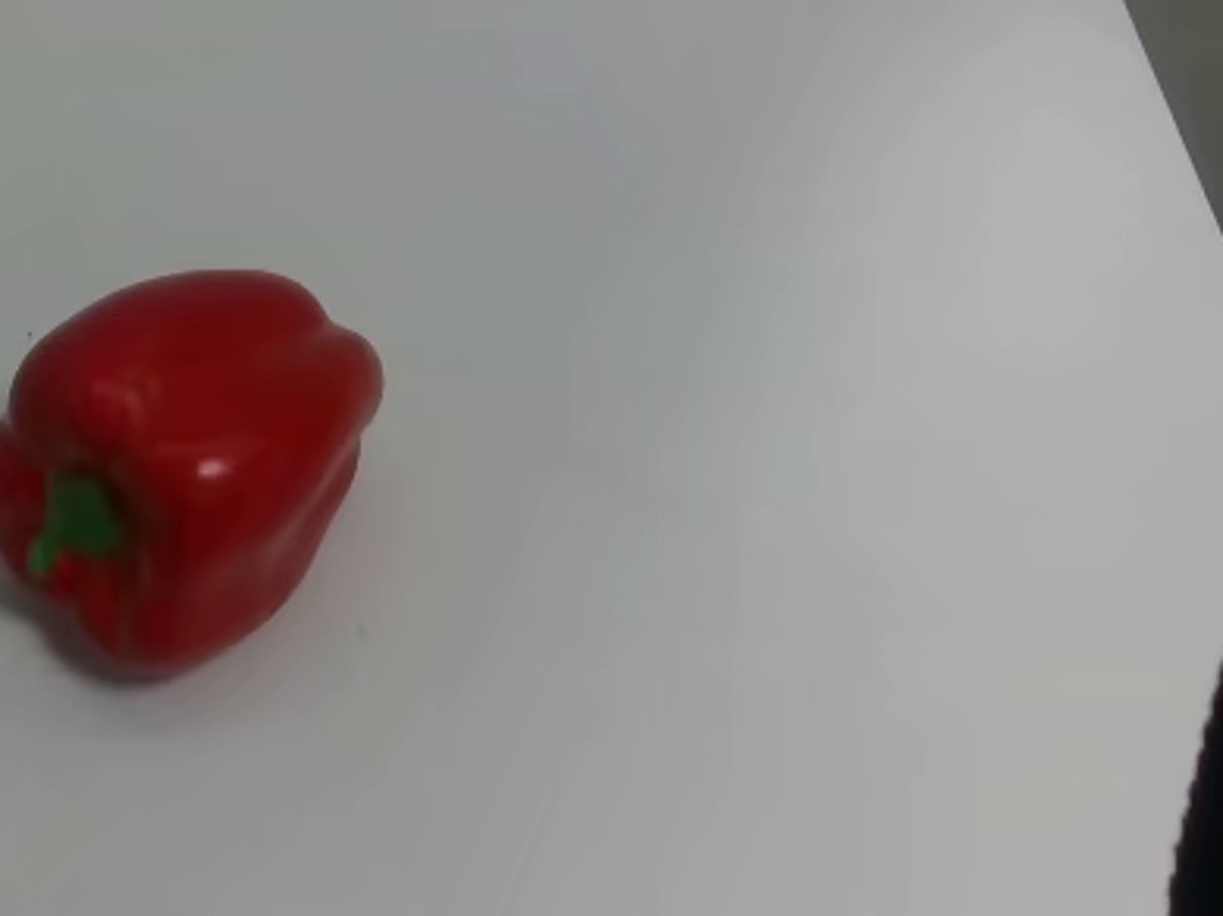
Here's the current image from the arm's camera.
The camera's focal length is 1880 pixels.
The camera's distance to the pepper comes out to 37.2 cm.
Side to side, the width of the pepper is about 9.0 cm.
